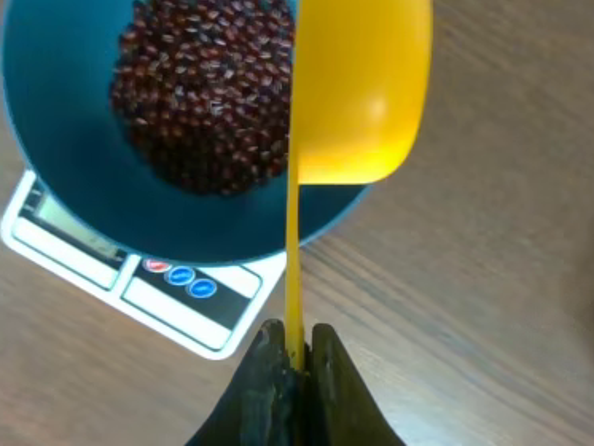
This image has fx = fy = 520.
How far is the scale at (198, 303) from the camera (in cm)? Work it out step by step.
Physical span ~ 15.8 cm
Opposite edges: (1, 225), (258, 310)
Apparent span = sqrt((258 - 1)**2 + (310 - 225)**2) = 271 px
Distance from the camera = focal length * physical span / apparent span = 520 * 15.8 / 271 = 30.3 cm
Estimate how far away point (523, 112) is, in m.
0.318
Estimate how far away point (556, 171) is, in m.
0.320
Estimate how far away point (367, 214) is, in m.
0.318
